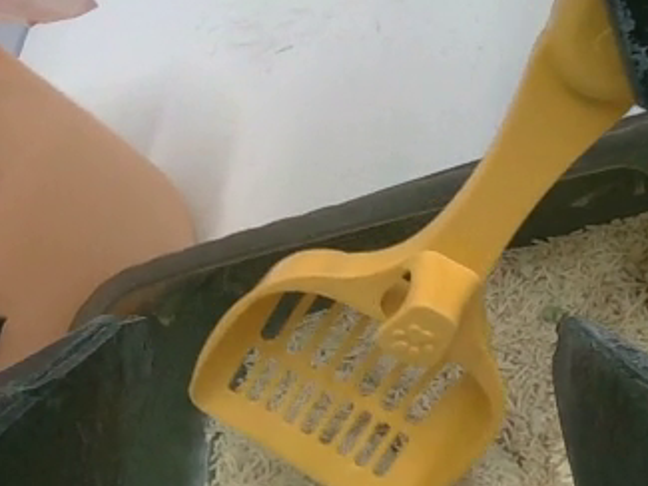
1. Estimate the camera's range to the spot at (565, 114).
0.193m or so.
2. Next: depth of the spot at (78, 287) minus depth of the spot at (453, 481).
Depth difference is 0.074m.
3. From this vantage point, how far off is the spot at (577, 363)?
0.133m, roughly.
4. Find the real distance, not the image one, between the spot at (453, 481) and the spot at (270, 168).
Around 0.243m, point to point.
